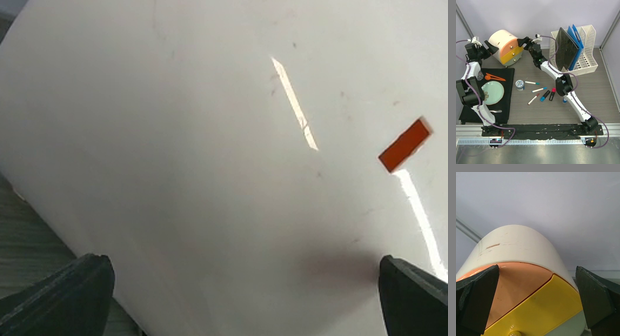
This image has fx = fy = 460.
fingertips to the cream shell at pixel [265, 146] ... 0.038 meters
